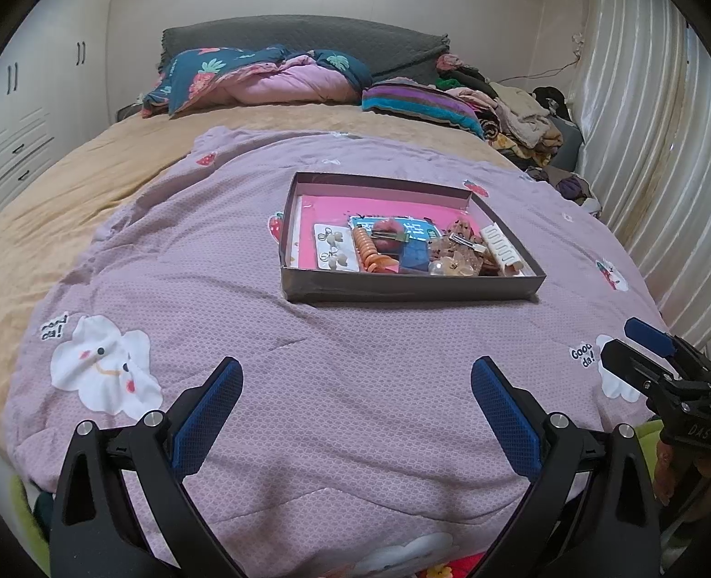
Q: Of the two, pixel x=515, y=103 and pixel x=197, y=211, which one is farther back?
A: pixel x=515, y=103
Q: What's the distance between pixel x=252, y=486 and pixel x=170, y=359?
A: roughly 121 mm
Q: Which sits closer to the camera, pixel x=252, y=486 or pixel x=146, y=282, in this frame?
A: pixel x=252, y=486
Q: Does the camera see pixel x=582, y=201 from a shorter distance than pixel x=170, y=359? (yes/no)
A: no
Q: Tell me how far into the scene pixel x=194, y=321 sits, measured from the camera.
A: roughly 218 mm
